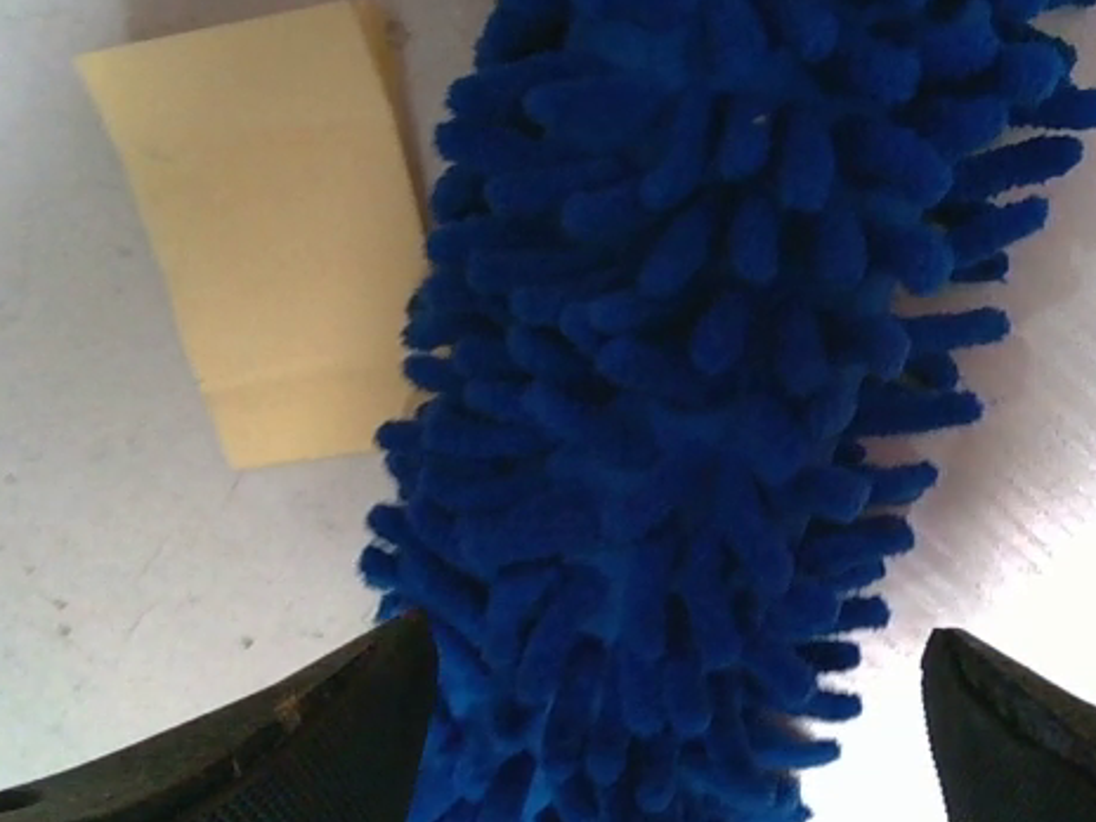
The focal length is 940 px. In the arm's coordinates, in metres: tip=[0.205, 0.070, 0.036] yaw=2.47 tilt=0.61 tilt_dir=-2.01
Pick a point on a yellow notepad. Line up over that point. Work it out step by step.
Yellow notepad: at (253, 128)
Spot straight below the gripper: (679, 643)
Error right in the picture ≈ -0.079 m
Error up in the picture ≈ 0.080 m
Picture right, in the arm's axes = (cos(yaw), sin(yaw)) = (cos(2.47), sin(2.47)) = (-0.783, 0.622)
Picture up, in the arm's axes = (-sin(yaw), cos(yaw)) = (-0.622, -0.783)
Move = error right × picture right + error up × picture up = -0.079 × (-0.783, 0.622) + 0.080 × (-0.622, -0.783) = (0.012, -0.112) m
Goal = tip + move = (0.205, 0.070) + (0.012, -0.112) = (0.217, -0.042) m
Length of the move = √(0.012² + (-0.112)²) = 0.113 m
Already lined up (within 0.02 m)? 0.113 ≥ 0.02, so no
